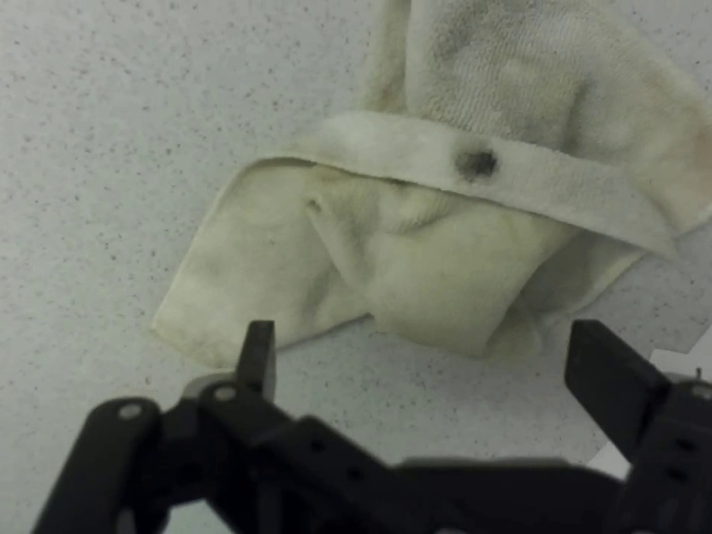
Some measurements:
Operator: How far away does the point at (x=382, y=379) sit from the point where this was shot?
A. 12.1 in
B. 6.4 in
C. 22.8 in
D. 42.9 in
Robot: A. 12.1 in
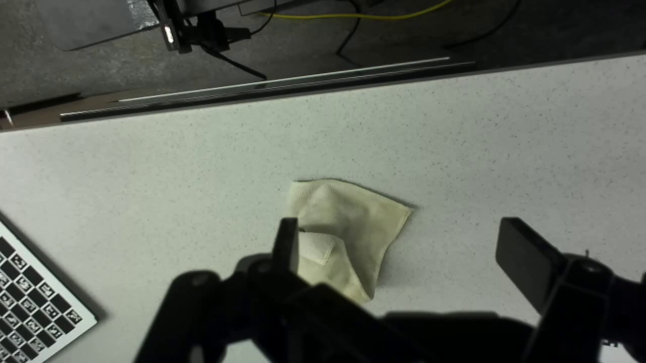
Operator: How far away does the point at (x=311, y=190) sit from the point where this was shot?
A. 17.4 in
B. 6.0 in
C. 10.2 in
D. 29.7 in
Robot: A. 17.4 in
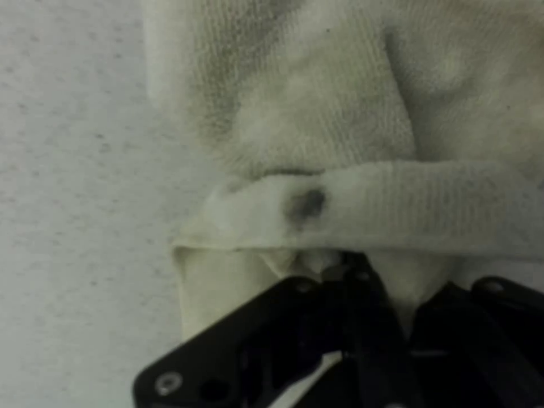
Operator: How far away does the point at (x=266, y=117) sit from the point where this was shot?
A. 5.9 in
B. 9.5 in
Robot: A. 5.9 in
